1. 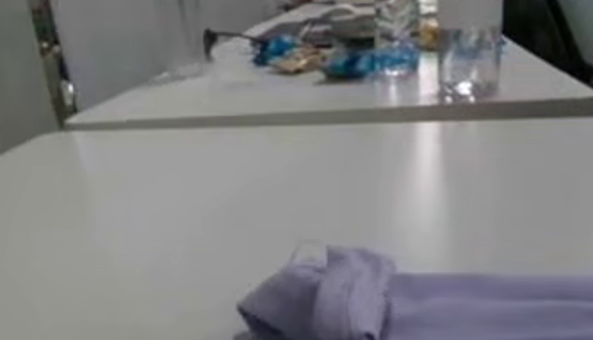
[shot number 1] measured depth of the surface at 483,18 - 0.621 m.
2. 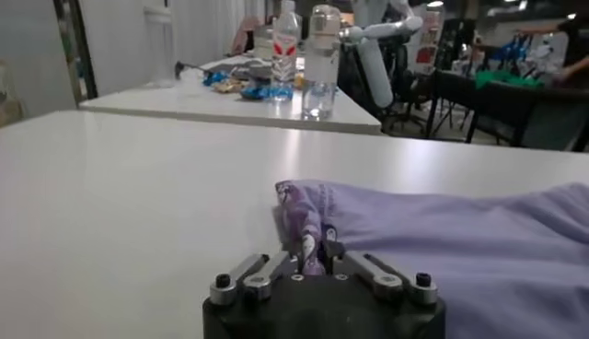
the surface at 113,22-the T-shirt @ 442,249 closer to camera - The T-shirt @ 442,249.
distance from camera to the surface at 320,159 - 0.398 m.
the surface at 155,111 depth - 0.570 m.
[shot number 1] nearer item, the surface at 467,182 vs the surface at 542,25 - The surface at 467,182.
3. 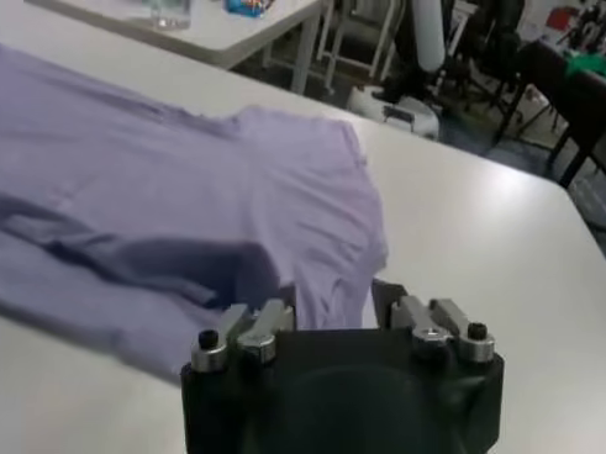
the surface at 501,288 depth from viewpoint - 0.373 m.
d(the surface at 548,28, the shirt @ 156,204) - 5.279 m.
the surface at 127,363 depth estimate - 0.247 m.
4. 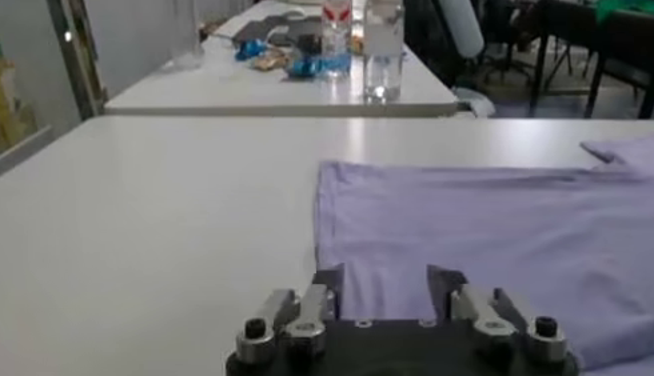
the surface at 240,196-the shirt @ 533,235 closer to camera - The shirt @ 533,235.
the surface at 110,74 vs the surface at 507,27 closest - The surface at 110,74.
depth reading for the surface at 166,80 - 0.870 m.
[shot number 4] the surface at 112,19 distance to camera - 2.212 m.
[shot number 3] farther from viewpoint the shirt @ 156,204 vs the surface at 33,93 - The surface at 33,93.
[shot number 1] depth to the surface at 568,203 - 0.350 m.
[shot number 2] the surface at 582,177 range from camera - 0.415 m.
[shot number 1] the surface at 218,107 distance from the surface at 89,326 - 0.449 m.
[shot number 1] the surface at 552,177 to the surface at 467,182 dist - 0.058 m.
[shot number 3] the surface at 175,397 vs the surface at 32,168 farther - The surface at 32,168.
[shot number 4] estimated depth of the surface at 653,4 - 2.246 m.
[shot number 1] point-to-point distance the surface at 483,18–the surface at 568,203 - 0.326 m.
